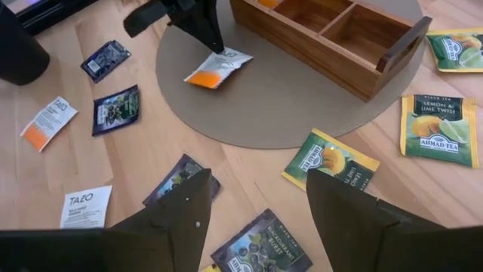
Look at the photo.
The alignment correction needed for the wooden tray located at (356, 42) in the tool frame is fourteen centimetres right and six centimetres up.
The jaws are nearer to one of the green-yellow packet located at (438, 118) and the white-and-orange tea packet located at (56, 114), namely the green-yellow packet.
